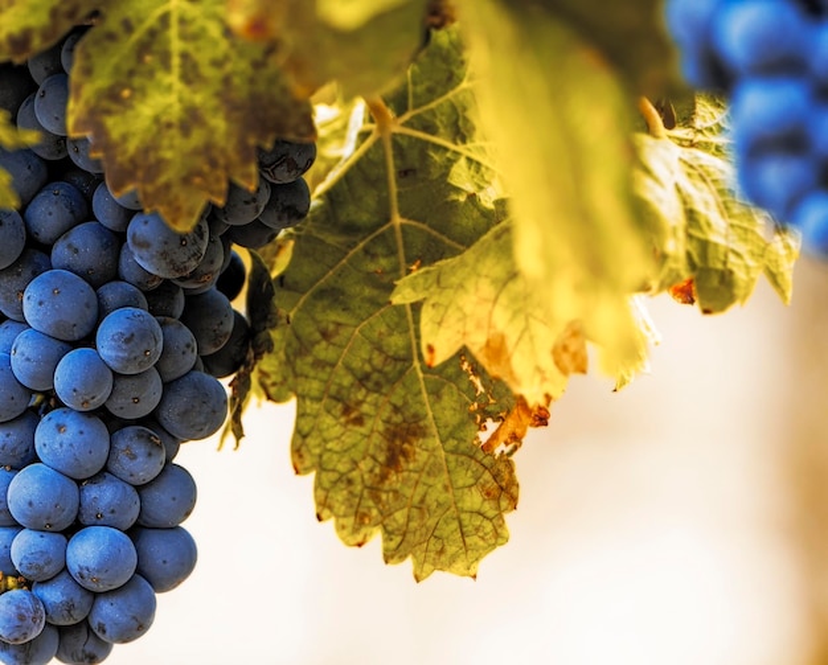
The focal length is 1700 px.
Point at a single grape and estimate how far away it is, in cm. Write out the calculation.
Position in the image: (61, 306)
Edges: (27, 287), (95, 324)
Size in pixels = sqrt((95 - 27)^2 + (324 - 287)^2) = 77 px
Physical size: about 1.5 cm
Distance from the camera = focal length * physical size / size in pixels = 1700 * 1.5 / 77 = 33.1 cm
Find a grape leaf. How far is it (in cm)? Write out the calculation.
Position in the image: (372, 343)
Edges: (396, 561), (435, 33)
Size in pixels = sqrt((435 - 396)^2 + (561 - 33)^2) = 529 px
Physical size: about 11.7 cm
Distance from the camera = focal length * physical size / size in pixels = 1700 * 11.7 / 529 = 37.6 cm
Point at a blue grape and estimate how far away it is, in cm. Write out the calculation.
Position in the image: (165, 245)
Edges: (127, 234), (203, 255)
Size in pixels = sqrt((203 - 127)^2 + (255 - 234)^2) = 79 px
Physical size: about 1.5 cm
Distance from the camera = focal length * physical size / size in pixels = 1700 * 1.5 / 79 = 32.3 cm
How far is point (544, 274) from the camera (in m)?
0.23
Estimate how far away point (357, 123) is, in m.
0.39
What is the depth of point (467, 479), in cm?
37.2
